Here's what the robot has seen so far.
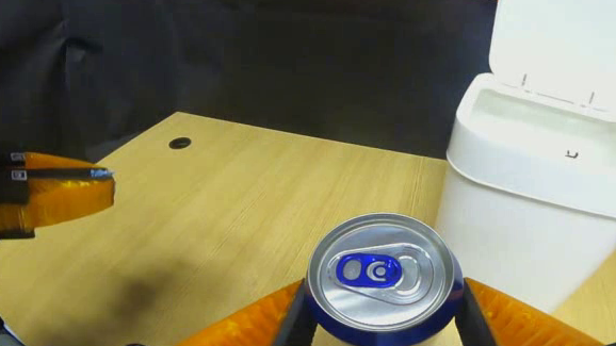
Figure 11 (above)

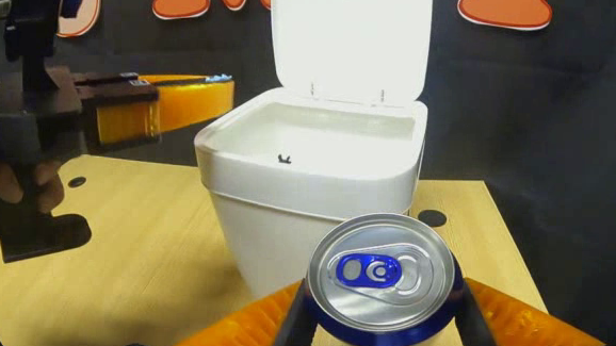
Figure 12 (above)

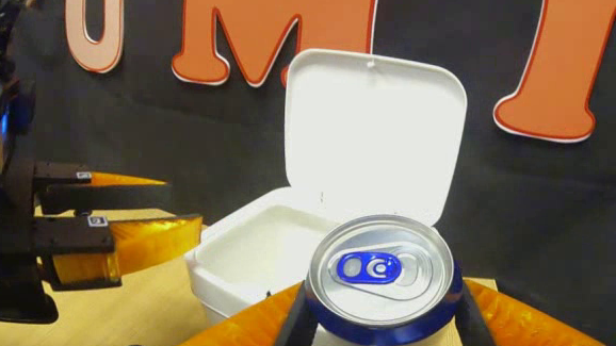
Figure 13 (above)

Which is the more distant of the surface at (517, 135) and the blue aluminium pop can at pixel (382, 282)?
the surface at (517, 135)
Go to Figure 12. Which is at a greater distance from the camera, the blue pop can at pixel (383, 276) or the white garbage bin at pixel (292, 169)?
the white garbage bin
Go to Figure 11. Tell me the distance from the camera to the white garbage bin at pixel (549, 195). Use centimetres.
22.0 cm
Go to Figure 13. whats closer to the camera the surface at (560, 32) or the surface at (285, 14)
the surface at (560, 32)
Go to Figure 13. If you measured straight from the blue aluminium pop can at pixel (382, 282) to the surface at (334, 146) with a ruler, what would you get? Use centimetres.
25.3 cm
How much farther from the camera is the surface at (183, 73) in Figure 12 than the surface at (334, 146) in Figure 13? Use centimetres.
23.5 cm
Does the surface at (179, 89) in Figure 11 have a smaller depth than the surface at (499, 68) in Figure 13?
no
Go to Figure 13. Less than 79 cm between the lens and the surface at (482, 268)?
yes
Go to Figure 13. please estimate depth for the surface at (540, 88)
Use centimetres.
35.2 cm
